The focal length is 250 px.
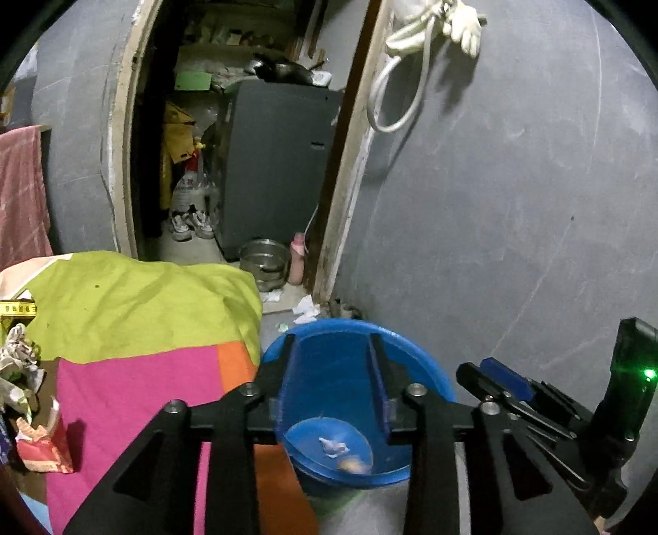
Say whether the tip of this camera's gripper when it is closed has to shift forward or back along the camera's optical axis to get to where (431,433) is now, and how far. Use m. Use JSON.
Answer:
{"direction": "back", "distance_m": 0.072}

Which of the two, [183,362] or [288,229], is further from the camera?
[288,229]

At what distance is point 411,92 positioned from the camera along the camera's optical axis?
1.941 ft

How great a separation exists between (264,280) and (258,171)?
1.515 feet

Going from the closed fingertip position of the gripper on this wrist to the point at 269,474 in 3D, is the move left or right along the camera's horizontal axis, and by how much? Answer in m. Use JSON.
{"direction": "left", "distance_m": 0.040}

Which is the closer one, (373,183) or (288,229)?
(373,183)

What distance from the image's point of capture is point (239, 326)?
0.713ft

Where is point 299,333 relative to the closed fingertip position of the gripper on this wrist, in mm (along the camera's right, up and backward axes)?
(-46, -48, -234)

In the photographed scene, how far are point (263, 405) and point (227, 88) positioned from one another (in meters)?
1.40

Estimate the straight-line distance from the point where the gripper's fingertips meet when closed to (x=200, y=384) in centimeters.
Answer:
11.1

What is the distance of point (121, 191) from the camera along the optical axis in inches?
18.56

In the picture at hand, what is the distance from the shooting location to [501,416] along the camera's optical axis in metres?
0.06

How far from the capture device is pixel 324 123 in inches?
38.43

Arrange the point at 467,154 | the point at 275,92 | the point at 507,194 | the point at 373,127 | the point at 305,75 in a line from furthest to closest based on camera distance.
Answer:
the point at 305,75 > the point at 275,92 > the point at 373,127 > the point at 467,154 > the point at 507,194

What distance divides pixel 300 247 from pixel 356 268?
0.834 feet

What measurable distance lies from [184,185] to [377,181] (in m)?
1.15

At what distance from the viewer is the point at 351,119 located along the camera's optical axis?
27.37 inches

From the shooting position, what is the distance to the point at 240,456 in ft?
0.17

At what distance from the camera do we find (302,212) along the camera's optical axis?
46.44 inches

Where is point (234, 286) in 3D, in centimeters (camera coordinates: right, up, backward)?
(-10.3, -0.9, -25.9)

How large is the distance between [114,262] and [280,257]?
82.9 cm

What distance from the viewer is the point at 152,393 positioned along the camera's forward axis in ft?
0.45

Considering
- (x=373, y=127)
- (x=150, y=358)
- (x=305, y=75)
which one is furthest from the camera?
(x=305, y=75)

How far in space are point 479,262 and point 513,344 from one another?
0.712 feet

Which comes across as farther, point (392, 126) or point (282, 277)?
point (282, 277)

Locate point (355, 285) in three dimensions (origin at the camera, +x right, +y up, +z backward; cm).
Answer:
(10.5, -3.4, -103.1)

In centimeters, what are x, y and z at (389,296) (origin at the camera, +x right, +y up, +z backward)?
(20.4, -6.7, -85.9)
